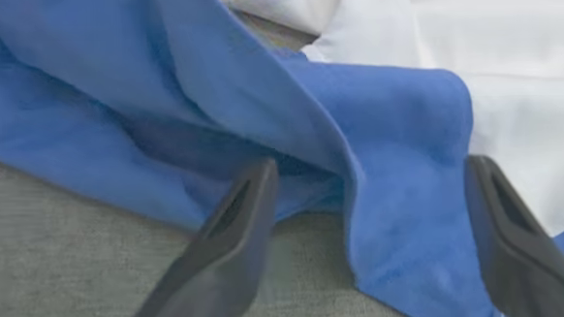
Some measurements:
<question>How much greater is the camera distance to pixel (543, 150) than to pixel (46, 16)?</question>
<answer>5.2 cm</answer>
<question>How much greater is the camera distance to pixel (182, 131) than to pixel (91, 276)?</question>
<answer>2.4 cm</answer>
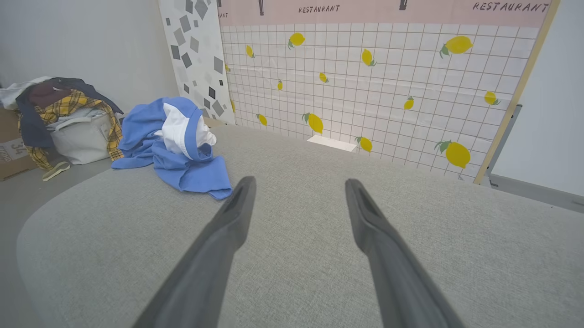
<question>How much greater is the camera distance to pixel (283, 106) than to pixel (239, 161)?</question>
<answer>69.6 cm</answer>
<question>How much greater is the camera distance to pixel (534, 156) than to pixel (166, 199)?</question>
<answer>46.9 cm</answer>
